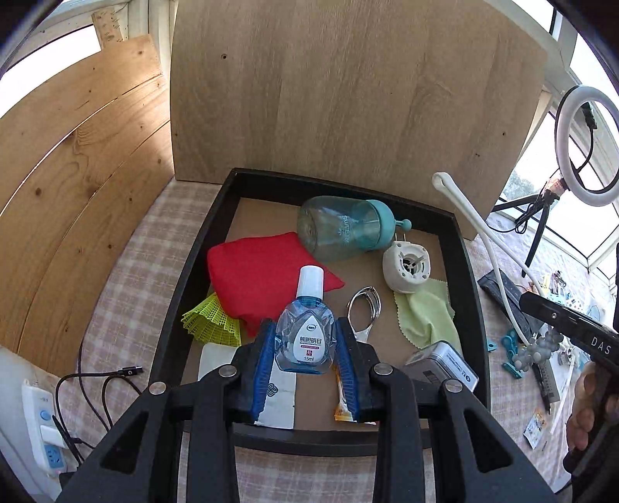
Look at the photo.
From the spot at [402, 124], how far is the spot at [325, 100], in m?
0.106 m

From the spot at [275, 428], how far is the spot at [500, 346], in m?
0.345 m

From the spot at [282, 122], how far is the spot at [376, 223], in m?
0.183 m

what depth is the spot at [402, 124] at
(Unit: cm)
25.9 cm

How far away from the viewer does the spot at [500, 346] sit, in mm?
262 mm

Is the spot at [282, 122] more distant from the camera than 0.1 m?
yes

